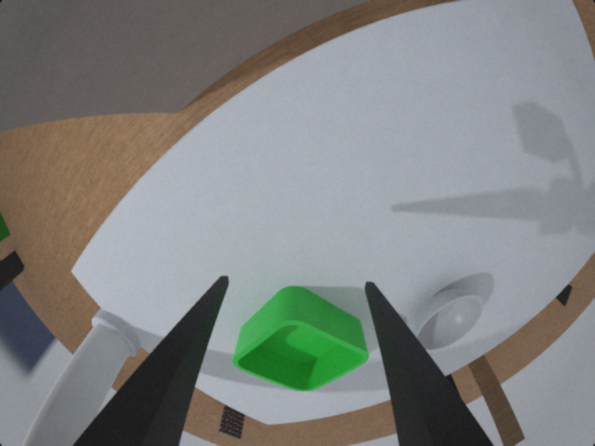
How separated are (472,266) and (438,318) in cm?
7.4

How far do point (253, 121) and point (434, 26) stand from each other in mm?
163

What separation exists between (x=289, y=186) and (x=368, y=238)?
77 millimetres

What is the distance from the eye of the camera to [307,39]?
2.147 ft

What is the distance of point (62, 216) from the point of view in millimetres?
970

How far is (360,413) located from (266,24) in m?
3.17

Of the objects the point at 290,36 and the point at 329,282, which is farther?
the point at 290,36

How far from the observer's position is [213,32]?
0.40 metres

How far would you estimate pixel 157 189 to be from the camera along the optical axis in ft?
0.55

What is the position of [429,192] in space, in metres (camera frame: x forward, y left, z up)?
(0.164, -0.107, 0.024)

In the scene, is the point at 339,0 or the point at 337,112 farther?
the point at 339,0

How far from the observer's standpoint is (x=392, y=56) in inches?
4.86

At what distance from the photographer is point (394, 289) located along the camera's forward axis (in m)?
0.20

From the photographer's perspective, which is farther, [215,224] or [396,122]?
[215,224]

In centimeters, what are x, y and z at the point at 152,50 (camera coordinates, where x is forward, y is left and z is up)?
(32.3, 30.7, 36.6)

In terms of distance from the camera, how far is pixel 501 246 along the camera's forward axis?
7.26 inches

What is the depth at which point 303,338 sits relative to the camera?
23.1 centimetres
